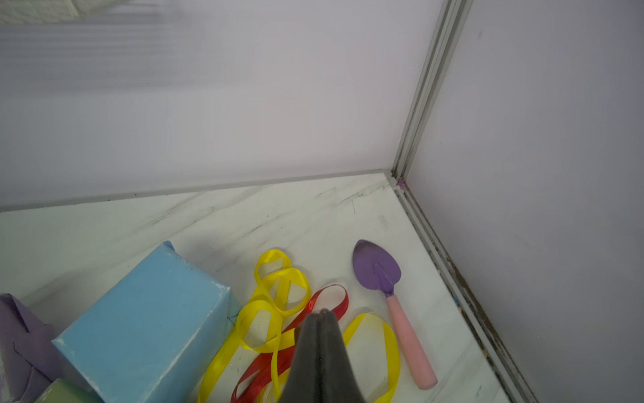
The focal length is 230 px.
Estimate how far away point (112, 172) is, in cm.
46.8
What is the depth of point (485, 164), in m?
0.36
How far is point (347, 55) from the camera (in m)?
0.40
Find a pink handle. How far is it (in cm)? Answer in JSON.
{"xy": [426, 379], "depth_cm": 27.2}
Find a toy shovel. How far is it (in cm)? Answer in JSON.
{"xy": [376, 269], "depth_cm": 36.3}
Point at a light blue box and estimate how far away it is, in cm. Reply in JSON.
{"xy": [142, 346], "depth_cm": 23.6}
